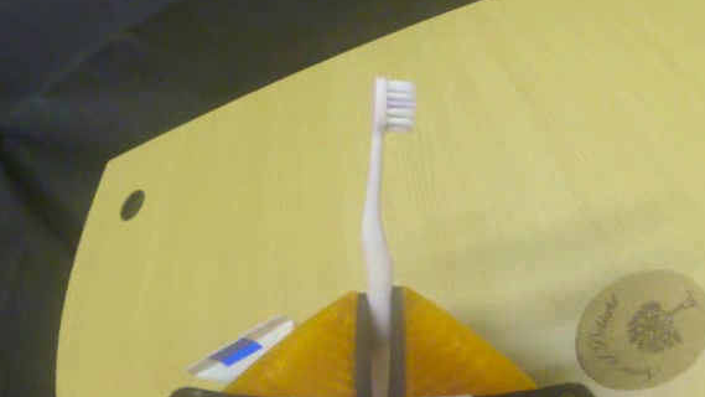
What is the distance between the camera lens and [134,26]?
0.479m

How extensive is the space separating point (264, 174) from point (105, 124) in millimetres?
423

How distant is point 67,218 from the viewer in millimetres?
667

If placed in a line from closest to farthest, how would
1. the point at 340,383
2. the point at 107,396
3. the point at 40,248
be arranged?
the point at 340,383 < the point at 107,396 < the point at 40,248

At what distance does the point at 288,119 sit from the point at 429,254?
0.280m

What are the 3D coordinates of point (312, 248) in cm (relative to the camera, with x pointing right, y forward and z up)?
(-3.4, 34.6, -4.8)

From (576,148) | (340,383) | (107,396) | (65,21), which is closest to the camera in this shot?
(340,383)

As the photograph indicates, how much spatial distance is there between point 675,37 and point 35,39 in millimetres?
872

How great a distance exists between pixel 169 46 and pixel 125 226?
0.301m

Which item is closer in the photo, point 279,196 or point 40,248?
point 279,196

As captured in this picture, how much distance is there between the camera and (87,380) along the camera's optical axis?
354 millimetres

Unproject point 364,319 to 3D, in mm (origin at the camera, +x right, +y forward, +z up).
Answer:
(4, 132, -46)

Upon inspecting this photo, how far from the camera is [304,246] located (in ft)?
1.153

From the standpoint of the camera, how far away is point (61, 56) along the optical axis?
1.693 feet

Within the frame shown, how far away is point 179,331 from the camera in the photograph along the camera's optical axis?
350mm

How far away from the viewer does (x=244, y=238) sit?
391mm

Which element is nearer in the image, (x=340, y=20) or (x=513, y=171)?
(x=513, y=171)

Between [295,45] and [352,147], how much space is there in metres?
0.242

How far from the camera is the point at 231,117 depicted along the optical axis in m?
0.561

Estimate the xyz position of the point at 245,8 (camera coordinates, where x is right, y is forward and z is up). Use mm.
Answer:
(-142, 467, 278)

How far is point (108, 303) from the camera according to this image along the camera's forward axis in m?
0.422

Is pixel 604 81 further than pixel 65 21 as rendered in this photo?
No

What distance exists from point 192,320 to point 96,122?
503 millimetres
